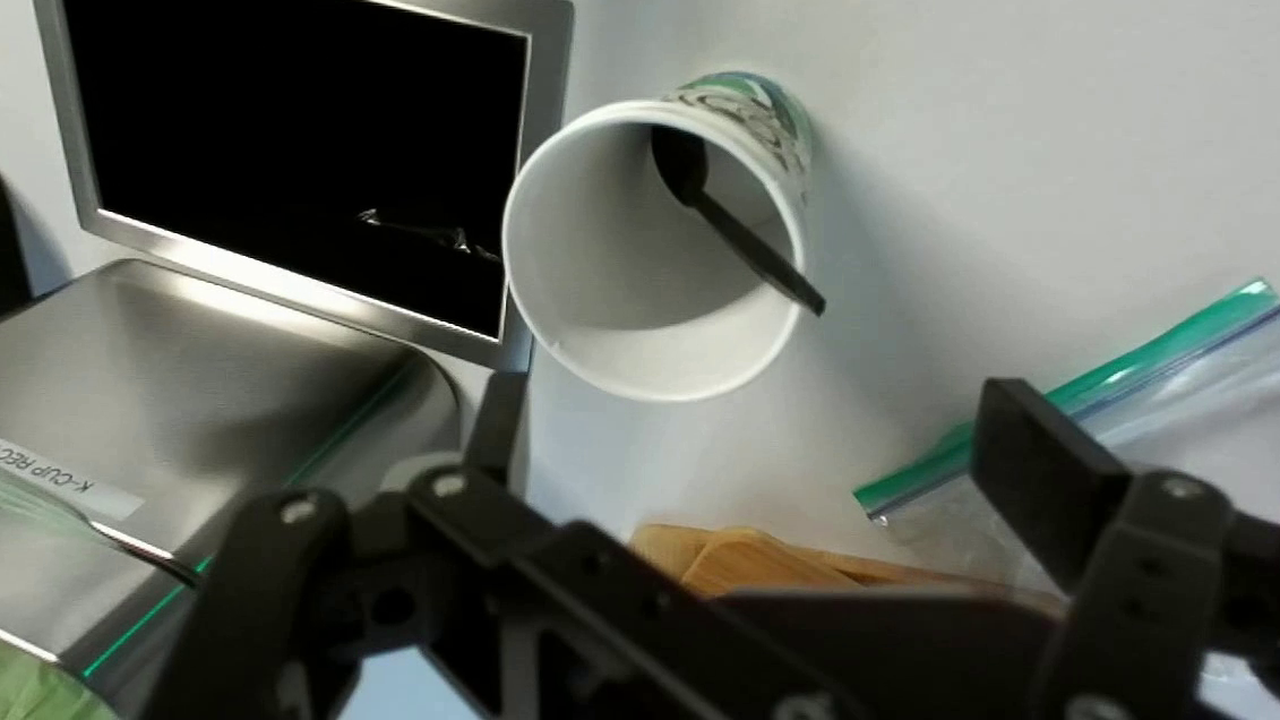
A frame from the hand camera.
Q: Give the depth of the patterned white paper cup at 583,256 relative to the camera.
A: 10.9 in.
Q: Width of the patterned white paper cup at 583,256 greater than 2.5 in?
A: Yep.
